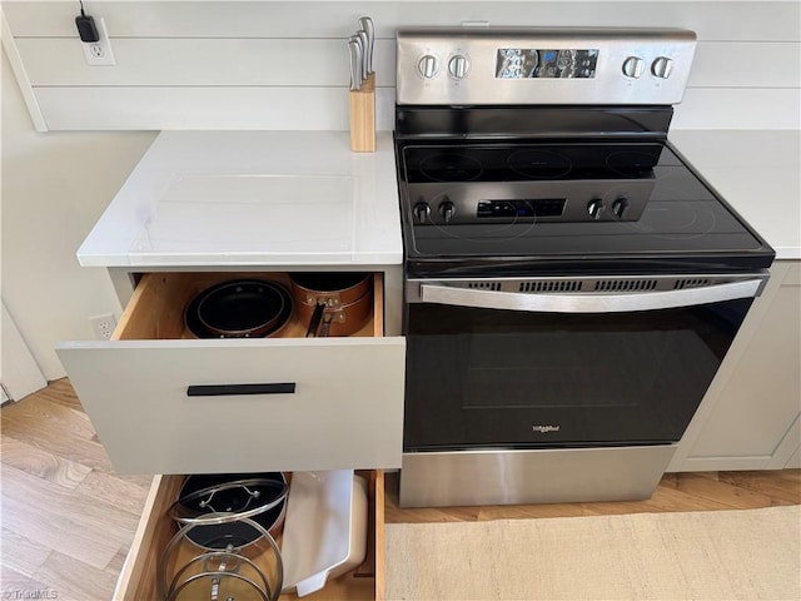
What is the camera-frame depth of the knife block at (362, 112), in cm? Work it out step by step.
Opposite edges: (367, 75), (368, 152)
Physical span parallel to the image plane ≈ 16.8 cm
Apparent span = √((368 − 367)² + (152 − 75)²) = 77 px
Focal length ≈ 590 px
Distance from the camera = focal length × physical span ÷ apparent span = 590 × 16.8 ÷ 77 = 128.7 cm
